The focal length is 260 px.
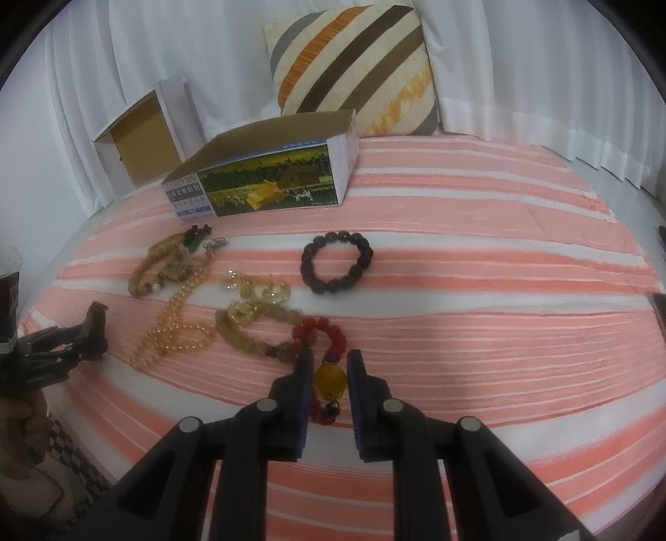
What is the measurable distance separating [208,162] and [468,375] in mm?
527

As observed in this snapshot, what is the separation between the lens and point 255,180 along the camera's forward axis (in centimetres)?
29.4

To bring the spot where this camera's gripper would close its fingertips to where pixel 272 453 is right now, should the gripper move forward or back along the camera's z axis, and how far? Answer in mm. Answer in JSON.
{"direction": "back", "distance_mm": 68}

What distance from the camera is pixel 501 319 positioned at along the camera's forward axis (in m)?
0.159

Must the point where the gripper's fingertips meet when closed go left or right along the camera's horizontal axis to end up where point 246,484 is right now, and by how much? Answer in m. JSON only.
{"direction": "left", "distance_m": 0.019}

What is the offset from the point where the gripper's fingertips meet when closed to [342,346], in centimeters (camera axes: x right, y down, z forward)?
(0.9, 0.3, 3.9)

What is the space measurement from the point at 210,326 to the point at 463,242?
249 mm

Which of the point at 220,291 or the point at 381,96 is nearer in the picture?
the point at 220,291

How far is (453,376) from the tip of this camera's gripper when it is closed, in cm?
8.1

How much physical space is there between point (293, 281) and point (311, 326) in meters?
0.057

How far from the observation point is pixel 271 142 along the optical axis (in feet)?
1.419

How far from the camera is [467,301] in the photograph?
177 mm

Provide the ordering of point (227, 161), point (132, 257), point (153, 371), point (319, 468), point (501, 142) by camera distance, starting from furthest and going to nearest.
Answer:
point (501, 142) → point (132, 257) → point (227, 161) → point (153, 371) → point (319, 468)

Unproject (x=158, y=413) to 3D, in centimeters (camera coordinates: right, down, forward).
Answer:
(-13.2, 9.8, 14.9)

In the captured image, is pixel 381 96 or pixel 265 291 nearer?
pixel 265 291

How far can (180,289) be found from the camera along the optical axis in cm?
24.6

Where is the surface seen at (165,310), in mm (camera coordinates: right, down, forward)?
(-170, 24, 228)

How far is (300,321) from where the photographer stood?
0.188 meters

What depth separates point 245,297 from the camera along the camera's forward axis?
0.724ft

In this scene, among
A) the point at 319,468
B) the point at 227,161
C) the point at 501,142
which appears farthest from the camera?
the point at 501,142

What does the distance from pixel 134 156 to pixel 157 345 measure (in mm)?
966

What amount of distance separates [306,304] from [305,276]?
0.029 meters

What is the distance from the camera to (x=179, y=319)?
0.707 ft

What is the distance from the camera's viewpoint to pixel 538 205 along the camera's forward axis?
0.826 feet

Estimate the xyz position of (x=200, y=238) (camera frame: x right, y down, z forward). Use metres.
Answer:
(-0.173, -0.066, 0.311)

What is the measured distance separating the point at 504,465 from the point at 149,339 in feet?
0.904

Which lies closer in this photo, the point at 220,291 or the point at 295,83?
the point at 220,291
